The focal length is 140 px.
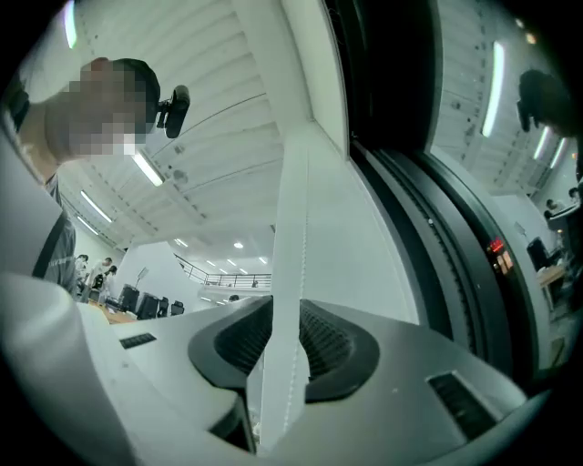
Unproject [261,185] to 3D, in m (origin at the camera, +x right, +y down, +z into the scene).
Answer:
(-0.320, -0.568, 1.618)

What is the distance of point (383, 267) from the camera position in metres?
0.20

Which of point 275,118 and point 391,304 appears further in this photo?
point 275,118

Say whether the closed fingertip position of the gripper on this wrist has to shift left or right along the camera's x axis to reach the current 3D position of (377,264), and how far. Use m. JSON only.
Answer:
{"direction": "right", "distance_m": 0.162}

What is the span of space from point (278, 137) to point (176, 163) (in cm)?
130.6

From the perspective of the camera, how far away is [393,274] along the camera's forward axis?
19.1cm

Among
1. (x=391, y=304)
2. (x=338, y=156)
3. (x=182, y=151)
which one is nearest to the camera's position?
(x=391, y=304)

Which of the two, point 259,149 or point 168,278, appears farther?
point 168,278

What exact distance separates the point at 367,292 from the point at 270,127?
1.42m

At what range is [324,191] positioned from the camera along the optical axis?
13.74 inches

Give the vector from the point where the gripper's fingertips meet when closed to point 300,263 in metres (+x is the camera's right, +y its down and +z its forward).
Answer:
(0.030, 0.008, 0.151)

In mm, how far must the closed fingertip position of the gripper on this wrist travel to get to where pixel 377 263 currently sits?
193

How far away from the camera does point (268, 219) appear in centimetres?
184.9

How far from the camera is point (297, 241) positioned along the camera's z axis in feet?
0.94

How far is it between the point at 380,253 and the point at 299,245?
0.16 meters

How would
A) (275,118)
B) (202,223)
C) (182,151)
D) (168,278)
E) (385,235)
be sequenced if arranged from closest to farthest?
1. (385,235)
2. (275,118)
3. (182,151)
4. (202,223)
5. (168,278)

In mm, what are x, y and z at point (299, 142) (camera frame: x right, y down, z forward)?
(55, -441, 610)

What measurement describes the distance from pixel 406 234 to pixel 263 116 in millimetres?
1378

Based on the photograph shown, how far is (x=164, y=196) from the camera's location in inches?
69.17

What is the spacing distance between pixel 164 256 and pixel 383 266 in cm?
539.3

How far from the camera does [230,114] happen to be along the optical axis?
0.97 metres

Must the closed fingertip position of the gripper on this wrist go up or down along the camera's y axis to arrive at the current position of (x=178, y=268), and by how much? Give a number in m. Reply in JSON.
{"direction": "down", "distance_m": 1.256}

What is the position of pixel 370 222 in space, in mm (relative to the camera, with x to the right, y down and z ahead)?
(169, -19, 259)

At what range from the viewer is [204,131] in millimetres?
1077

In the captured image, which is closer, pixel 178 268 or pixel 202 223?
pixel 202 223

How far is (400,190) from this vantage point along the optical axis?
0.689ft

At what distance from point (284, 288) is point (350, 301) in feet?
0.37
